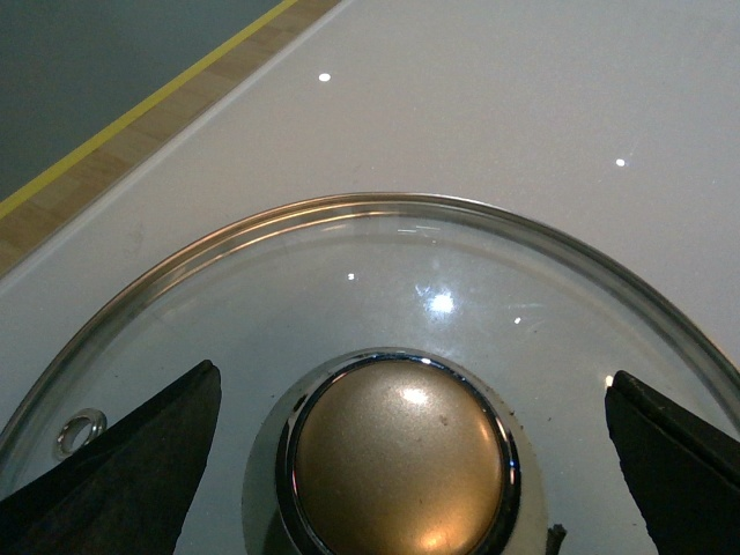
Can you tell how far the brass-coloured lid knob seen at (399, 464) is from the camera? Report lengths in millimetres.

Around 78 millimeters

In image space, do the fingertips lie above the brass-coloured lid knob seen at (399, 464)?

Yes

